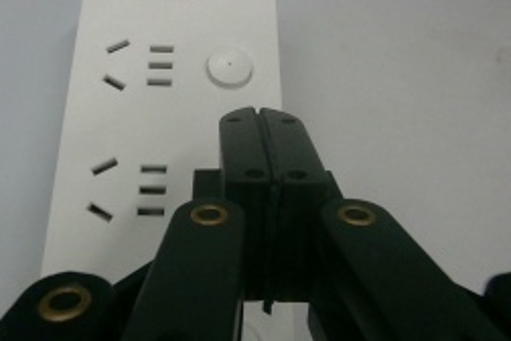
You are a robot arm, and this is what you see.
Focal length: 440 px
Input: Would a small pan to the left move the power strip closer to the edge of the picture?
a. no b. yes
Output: a
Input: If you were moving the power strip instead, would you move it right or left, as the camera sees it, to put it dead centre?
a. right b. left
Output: a
